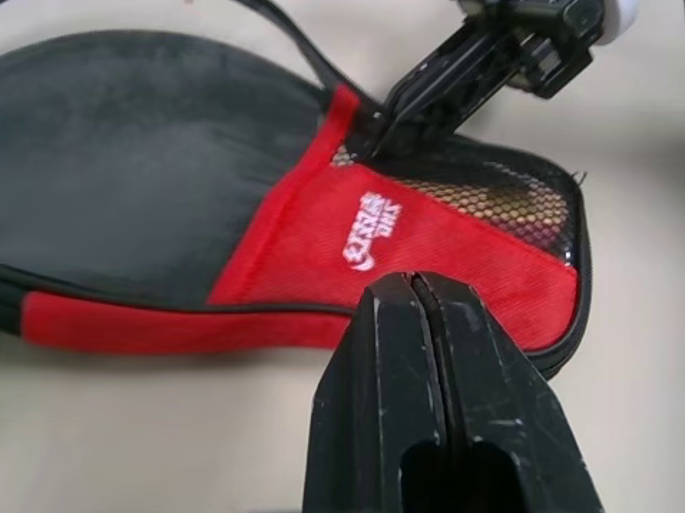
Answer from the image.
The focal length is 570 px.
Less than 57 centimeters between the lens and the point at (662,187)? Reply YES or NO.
YES

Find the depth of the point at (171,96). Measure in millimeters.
242

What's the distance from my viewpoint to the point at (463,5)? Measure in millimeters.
224

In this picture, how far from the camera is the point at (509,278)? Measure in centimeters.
21.2

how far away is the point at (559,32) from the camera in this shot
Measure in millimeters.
204

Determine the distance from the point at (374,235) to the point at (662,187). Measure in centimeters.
17.1

